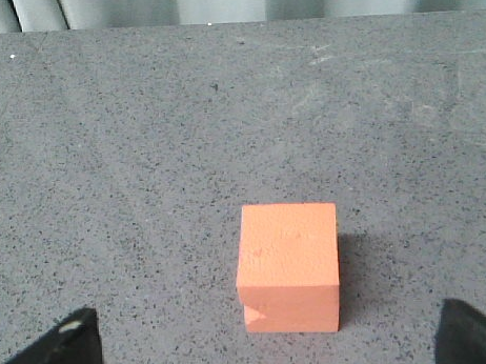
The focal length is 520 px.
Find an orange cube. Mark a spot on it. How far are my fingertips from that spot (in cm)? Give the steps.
Where the fingertips would meet: at (280, 343), depth ≈ 11.7 cm
Orange cube: at (287, 263), depth ≈ 29.8 cm
Ahead = object depth − fingertip depth = 29.8 − 11.7 = 18.1 cm
Right of the fingertips ≈ 0.9 cm
Down from the fingertips ≈ 0.4 cm
Total distance = √(ahead² + right² + down²) = √(18.1² + 0.9² + 0.4²) = 18.1 cm
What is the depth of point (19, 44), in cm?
57.8
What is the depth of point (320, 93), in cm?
48.7
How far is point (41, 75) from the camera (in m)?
0.540
